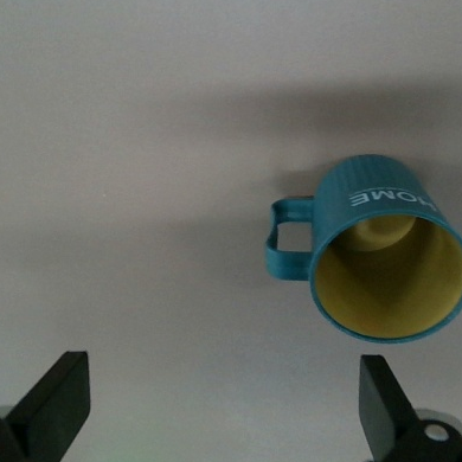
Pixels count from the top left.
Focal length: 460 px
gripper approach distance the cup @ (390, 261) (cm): 15.3
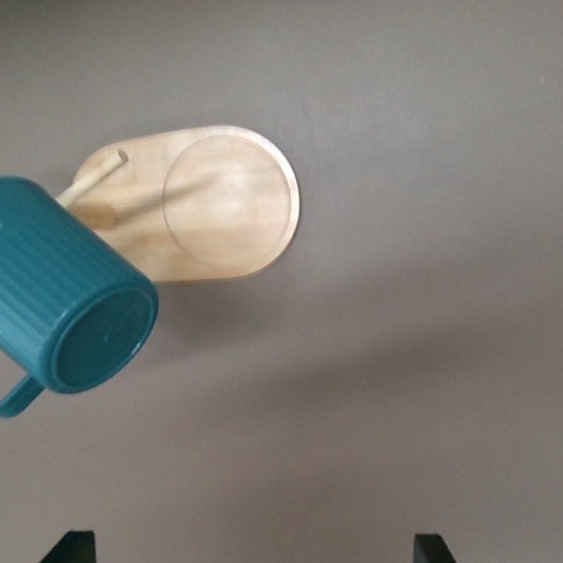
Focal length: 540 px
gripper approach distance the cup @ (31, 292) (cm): 10.2
